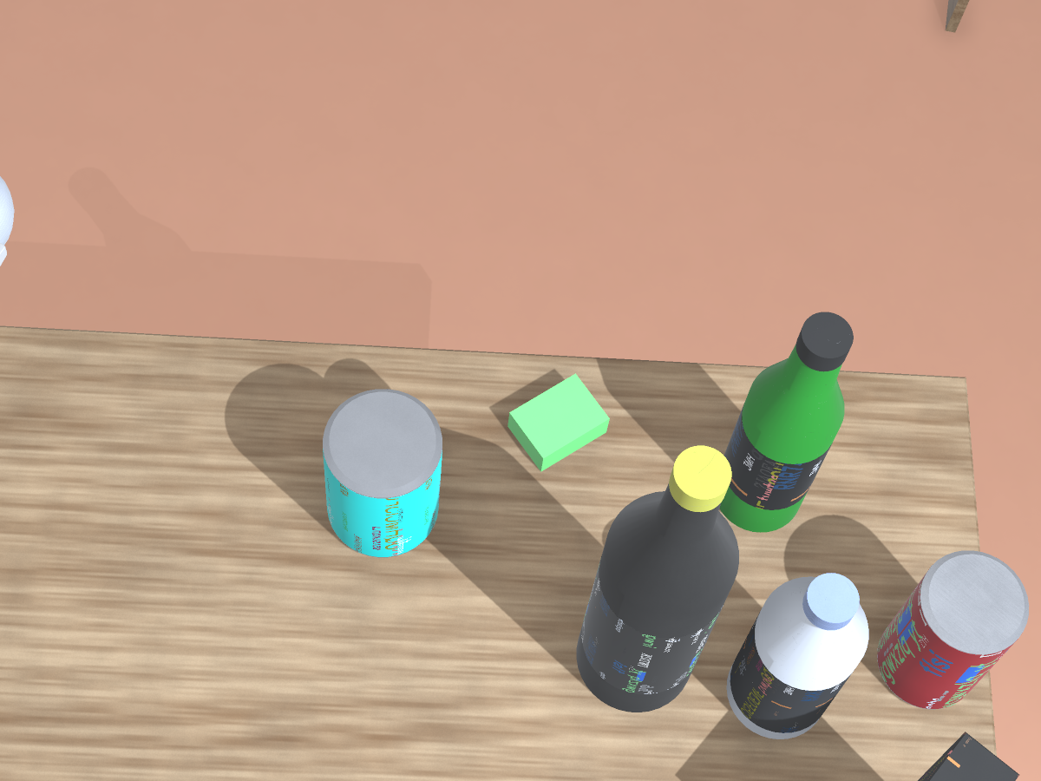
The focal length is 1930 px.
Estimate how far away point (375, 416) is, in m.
1.199
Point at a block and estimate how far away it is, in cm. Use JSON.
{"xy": [558, 422], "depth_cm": 130.2}
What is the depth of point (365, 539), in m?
1.246
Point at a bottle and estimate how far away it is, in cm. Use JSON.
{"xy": [787, 428], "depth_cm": 116.7}
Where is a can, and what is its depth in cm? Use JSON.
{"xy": [383, 472], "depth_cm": 118.3}
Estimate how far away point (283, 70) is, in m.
2.571
